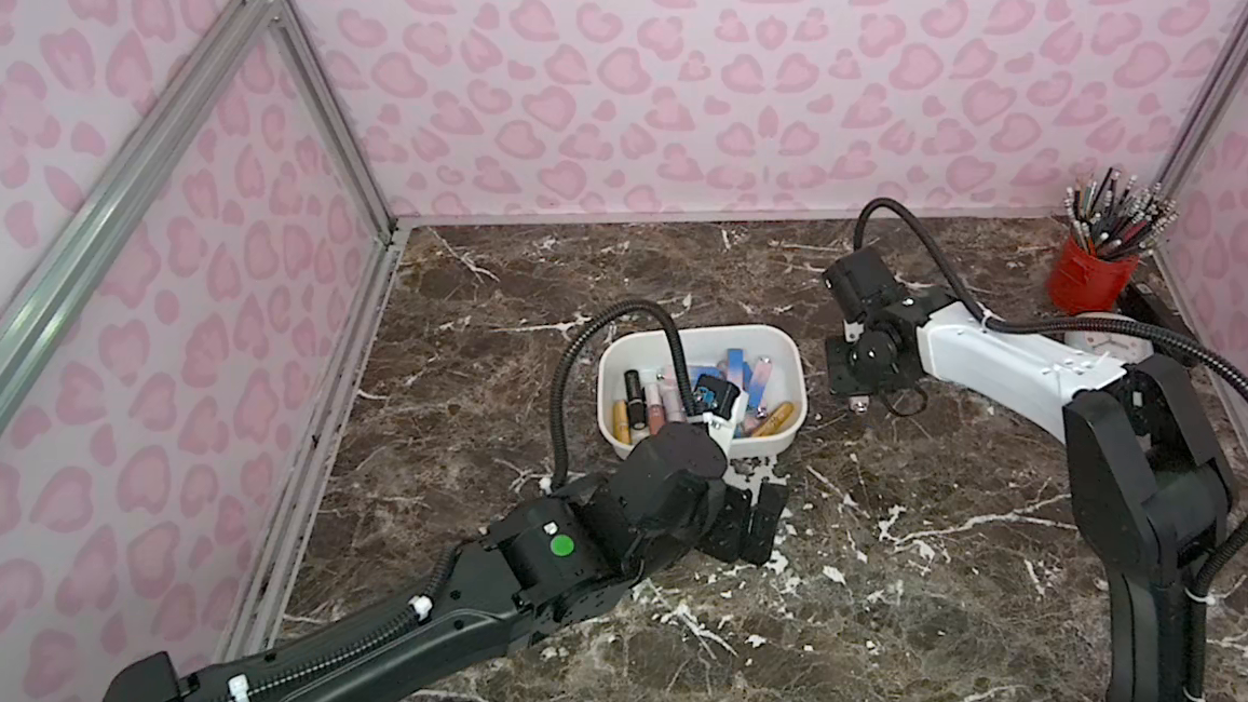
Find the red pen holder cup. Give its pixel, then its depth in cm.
(1080, 282), 105.5 cm
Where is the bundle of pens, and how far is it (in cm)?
(1112, 217), 104.7 cm
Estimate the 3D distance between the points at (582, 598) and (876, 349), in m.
0.359
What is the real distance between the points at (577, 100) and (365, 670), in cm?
81.5
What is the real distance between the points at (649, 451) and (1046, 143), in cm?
87.9
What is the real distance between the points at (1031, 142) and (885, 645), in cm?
73.5
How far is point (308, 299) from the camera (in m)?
1.089
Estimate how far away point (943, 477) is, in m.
0.963
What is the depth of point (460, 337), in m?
1.104
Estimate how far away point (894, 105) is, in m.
1.135
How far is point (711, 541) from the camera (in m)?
0.678
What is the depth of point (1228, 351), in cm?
111.7
